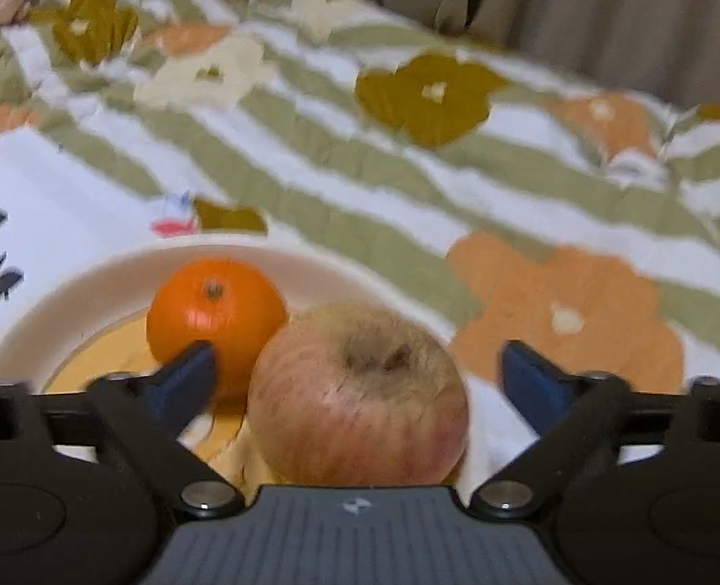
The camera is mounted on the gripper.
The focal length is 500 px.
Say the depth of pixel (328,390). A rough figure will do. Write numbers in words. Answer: one hundred forty-two millimetres
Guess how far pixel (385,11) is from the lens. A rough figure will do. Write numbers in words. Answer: one thousand seventy-four millimetres
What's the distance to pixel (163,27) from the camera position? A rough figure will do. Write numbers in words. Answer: nine hundred sixty-three millimetres
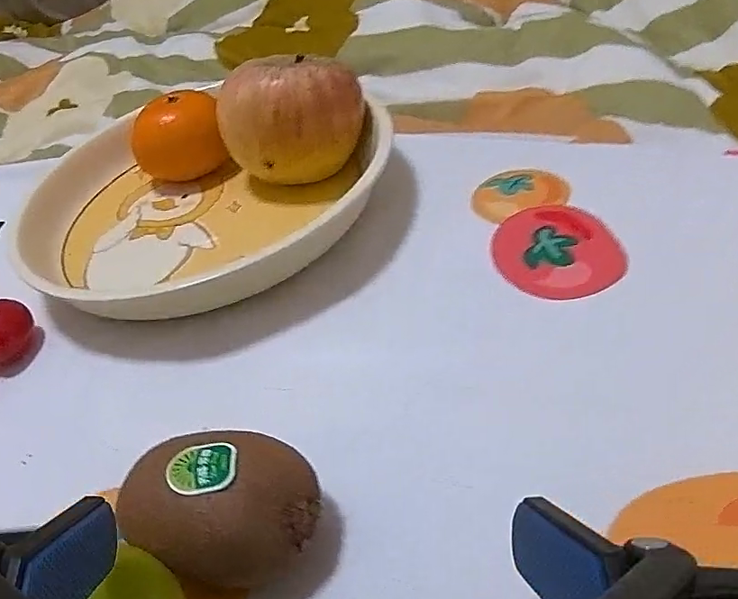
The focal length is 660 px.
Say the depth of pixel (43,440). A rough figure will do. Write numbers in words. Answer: two hundred forty-six millimetres
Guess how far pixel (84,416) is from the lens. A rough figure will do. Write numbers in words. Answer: two hundred fifty-three millimetres
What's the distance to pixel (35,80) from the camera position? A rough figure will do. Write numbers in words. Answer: one thousand sixty-one millimetres
